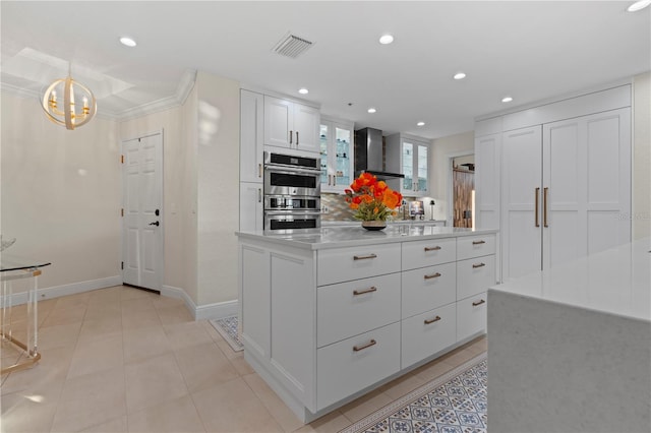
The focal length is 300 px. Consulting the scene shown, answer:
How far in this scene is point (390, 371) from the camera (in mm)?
1719

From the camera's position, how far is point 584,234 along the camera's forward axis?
356 cm

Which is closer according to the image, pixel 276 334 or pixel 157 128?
pixel 276 334

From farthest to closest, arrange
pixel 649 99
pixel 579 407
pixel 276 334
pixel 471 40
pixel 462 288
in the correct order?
pixel 649 99
pixel 471 40
pixel 462 288
pixel 276 334
pixel 579 407

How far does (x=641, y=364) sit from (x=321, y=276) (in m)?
1.19

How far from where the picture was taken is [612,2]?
2.10m

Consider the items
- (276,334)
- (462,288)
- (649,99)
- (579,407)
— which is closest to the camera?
(579,407)

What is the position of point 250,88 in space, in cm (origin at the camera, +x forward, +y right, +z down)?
(345, -85, -146)

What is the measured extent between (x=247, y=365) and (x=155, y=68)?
296cm

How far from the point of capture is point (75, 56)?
2812mm

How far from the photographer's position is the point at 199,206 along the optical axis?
3072mm

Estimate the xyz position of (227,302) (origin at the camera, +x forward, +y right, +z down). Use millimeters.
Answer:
(3217, -1043, 913)

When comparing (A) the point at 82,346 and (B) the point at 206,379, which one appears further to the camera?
(A) the point at 82,346

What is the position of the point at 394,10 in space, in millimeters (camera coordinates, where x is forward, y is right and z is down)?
(2158, 490, -1469)

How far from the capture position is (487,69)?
309 cm

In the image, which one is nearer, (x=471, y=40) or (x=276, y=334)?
(x=276, y=334)

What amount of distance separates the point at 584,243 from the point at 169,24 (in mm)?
4783

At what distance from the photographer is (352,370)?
1.56 meters

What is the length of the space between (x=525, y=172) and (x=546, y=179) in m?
0.28

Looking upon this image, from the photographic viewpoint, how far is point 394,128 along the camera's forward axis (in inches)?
211

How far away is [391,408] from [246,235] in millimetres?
1311

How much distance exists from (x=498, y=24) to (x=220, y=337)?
337cm

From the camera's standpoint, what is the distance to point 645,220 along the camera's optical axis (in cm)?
314
